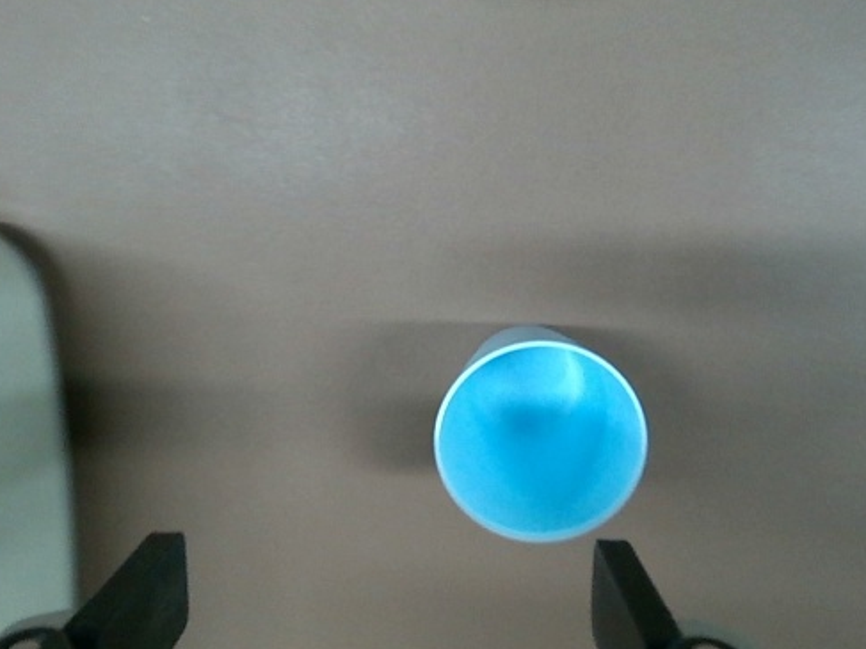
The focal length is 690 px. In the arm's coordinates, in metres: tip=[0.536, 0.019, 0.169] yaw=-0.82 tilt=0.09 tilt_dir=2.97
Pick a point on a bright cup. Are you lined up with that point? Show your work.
Bright cup: at (541, 424)
Going straight down, the gripper lands at: (438, 391)
Gap right in the picture ~ 0.049 m
Gap up in the picture ~ -0.015 m
Picture right, in the arm's axes = (cos(yaw), sin(yaw)) = (cos(-0.82), sin(-0.82)) = (0.682, -0.731)
Picture up, in the arm's axes = (-sin(yaw), cos(yaw)) = (0.731, 0.682)
Move = gap right * picture right + gap up * picture up = 0.049 * (0.682, -0.731) + (-0.015) * (0.731, 0.682) = (0.022, -0.046) m
Goal = tip + move = (0.536, 0.019) + (0.022, -0.046) = (0.558, -0.027) m
Distance to move = sqrt(0.022**2 + (-0.046)**2) = 0.051 m
Lined up (within 0.02 m)? 0.051 >= 0.02, so no
